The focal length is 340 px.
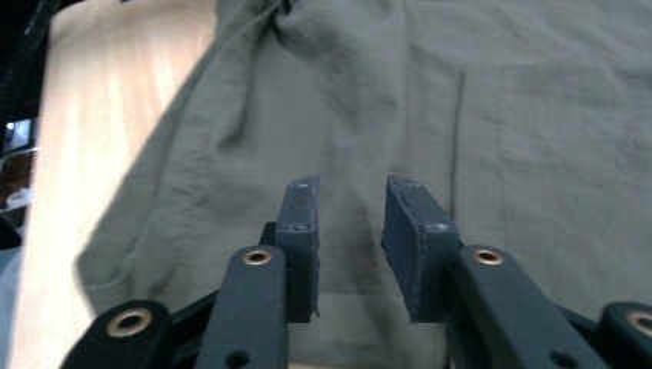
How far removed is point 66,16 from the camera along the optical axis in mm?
313

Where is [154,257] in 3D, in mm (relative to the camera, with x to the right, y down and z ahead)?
(-73, 32, 143)

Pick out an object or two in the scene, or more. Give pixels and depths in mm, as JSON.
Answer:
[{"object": "shorts", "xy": [369, 116], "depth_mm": 178}]

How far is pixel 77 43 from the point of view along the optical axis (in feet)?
0.931

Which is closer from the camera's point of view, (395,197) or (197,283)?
(395,197)

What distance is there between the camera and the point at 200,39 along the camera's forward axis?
0.861 feet

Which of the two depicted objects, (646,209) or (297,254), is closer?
(297,254)

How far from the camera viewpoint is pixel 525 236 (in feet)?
0.440

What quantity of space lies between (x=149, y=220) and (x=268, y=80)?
111mm

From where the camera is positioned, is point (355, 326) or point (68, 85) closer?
point (355, 326)

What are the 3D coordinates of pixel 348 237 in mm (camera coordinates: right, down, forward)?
(9, 21, 133)

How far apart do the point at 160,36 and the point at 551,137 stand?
0.941 feet

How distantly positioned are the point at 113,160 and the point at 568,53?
27.5 cm

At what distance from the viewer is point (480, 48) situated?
20.6 centimetres

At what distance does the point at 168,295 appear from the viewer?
0.432 ft

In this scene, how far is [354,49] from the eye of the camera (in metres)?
0.199

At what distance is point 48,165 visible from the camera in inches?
8.00

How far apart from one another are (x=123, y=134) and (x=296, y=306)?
0.187 m
